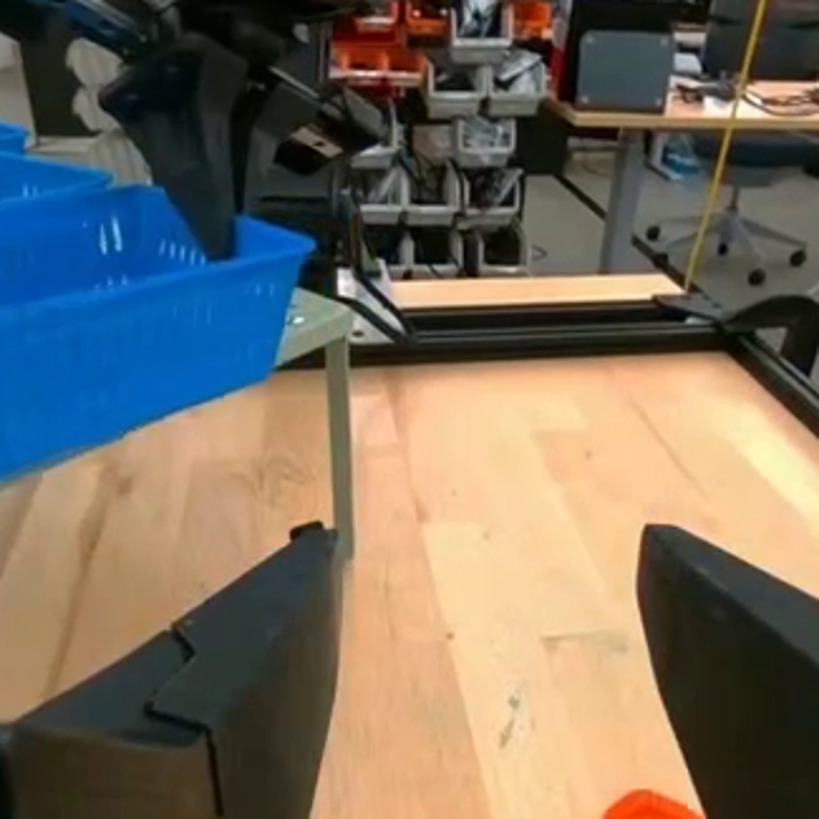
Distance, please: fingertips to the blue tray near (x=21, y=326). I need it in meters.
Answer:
0.176
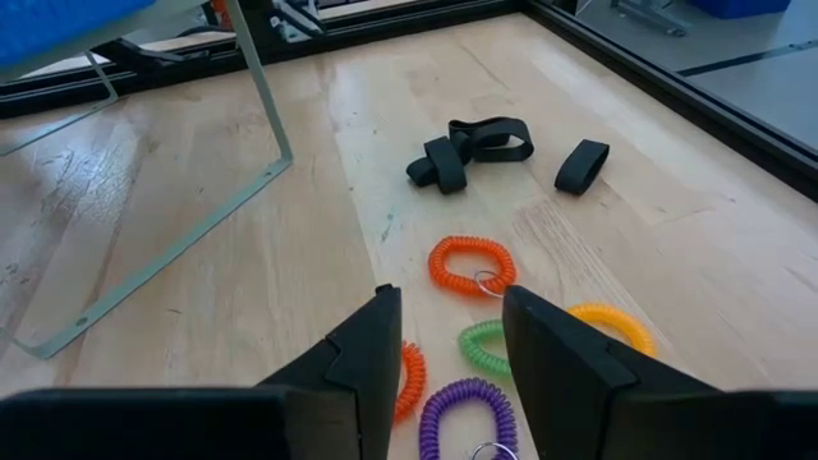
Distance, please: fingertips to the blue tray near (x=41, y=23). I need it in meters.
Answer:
0.224
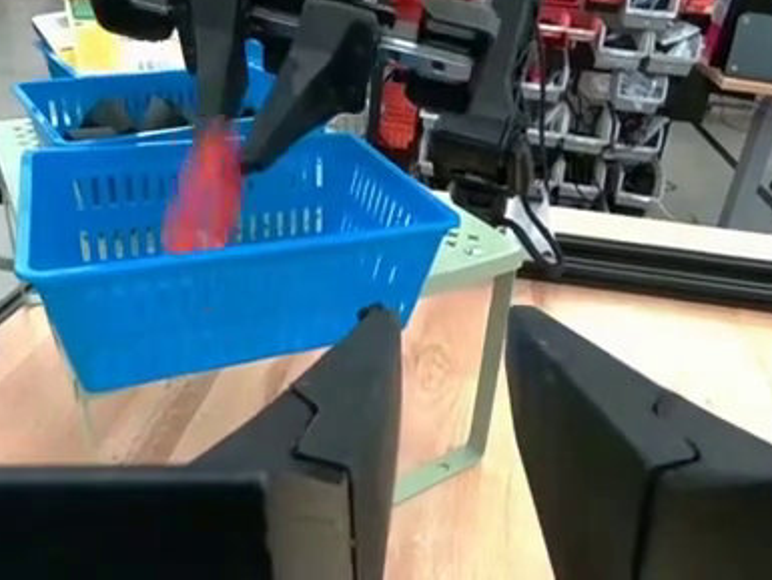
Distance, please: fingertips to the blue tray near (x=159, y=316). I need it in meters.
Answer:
0.136
